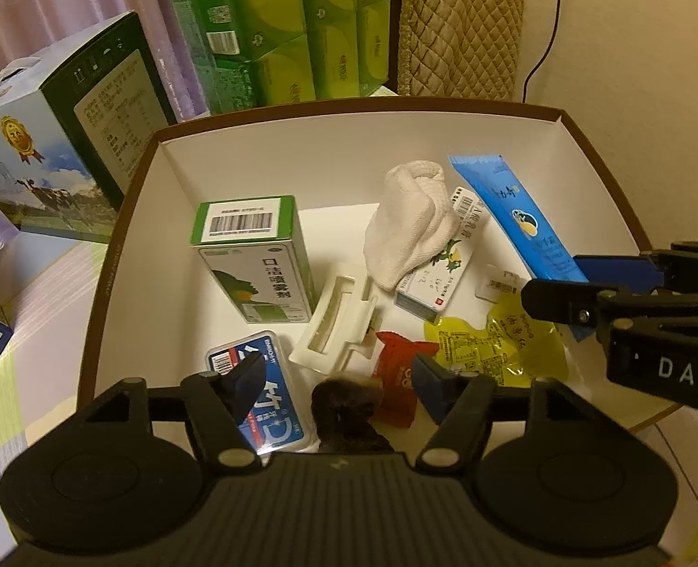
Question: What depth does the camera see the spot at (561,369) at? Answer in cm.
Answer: 22.5 centimeters from the camera.

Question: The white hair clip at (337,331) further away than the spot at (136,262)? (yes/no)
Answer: Yes.

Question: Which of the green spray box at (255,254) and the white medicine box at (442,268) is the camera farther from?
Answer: The white medicine box lies farther out.

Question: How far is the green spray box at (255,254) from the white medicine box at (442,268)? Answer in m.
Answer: I get 0.145 meters.

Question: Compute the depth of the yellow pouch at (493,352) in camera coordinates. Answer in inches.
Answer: The depth is 9.5 inches.

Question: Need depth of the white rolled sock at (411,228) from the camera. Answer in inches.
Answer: About 9.3 inches.

